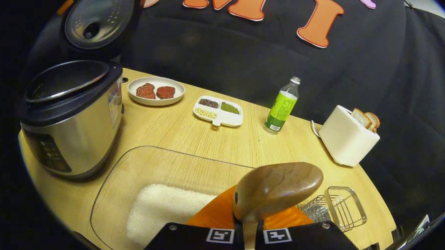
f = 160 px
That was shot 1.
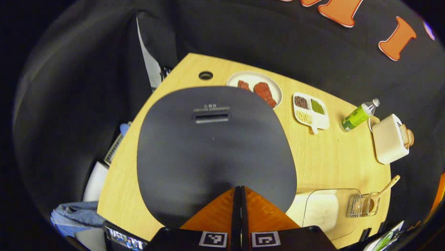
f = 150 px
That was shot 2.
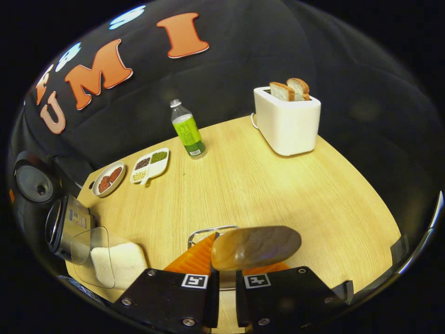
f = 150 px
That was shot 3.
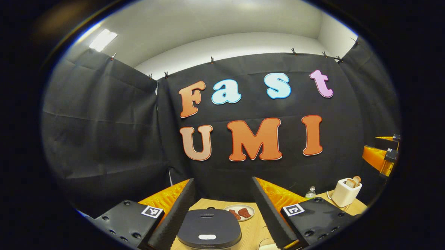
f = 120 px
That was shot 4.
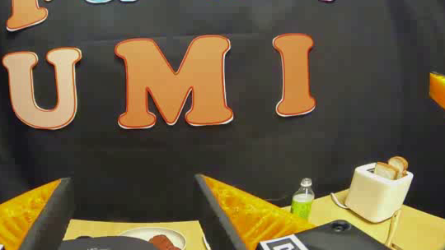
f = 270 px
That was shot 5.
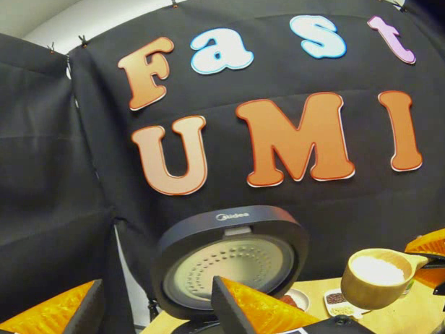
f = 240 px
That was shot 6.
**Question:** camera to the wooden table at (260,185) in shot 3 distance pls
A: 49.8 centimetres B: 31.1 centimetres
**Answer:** B

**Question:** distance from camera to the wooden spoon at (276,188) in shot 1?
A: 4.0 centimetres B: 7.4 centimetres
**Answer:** B

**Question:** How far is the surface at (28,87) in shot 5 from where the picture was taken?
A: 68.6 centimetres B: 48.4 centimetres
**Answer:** A

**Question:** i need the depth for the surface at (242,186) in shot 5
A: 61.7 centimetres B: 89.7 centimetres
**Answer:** B

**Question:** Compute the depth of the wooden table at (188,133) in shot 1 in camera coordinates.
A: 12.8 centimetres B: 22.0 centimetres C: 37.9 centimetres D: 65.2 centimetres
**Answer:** C

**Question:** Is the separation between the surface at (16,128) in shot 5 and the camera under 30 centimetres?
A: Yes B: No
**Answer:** B

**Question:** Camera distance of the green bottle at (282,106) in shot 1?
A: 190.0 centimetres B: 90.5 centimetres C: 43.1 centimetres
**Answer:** C

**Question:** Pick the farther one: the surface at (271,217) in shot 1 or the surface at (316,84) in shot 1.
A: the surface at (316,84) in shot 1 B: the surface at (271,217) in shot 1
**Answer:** A

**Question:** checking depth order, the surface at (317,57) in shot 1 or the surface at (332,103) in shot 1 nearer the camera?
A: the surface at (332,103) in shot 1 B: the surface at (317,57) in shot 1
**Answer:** B

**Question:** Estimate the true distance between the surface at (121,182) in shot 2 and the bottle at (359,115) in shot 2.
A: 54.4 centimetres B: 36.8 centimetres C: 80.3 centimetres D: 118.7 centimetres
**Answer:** C

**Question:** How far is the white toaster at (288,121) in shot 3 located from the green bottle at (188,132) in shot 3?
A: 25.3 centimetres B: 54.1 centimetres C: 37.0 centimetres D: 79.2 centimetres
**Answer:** A

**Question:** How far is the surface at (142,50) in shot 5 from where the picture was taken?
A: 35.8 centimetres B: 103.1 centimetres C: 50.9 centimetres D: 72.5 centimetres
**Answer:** D

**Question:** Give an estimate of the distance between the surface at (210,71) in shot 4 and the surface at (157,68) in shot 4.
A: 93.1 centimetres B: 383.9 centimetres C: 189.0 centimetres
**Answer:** A

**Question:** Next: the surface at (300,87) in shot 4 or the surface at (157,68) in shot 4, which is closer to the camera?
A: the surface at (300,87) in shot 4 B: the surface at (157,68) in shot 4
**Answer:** A

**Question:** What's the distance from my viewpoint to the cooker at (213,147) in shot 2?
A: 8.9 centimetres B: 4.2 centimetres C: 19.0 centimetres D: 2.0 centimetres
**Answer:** C

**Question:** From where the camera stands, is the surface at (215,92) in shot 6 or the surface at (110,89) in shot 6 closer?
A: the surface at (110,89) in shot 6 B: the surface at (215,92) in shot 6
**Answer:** B

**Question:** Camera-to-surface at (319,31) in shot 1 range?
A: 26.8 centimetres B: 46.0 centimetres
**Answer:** B

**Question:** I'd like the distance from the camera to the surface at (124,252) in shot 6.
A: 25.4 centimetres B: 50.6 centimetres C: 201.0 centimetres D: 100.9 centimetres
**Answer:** D

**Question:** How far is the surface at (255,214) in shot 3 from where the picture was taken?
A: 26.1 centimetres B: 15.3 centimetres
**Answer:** A

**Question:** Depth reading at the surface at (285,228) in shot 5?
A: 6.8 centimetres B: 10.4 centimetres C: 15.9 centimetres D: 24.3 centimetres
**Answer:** B

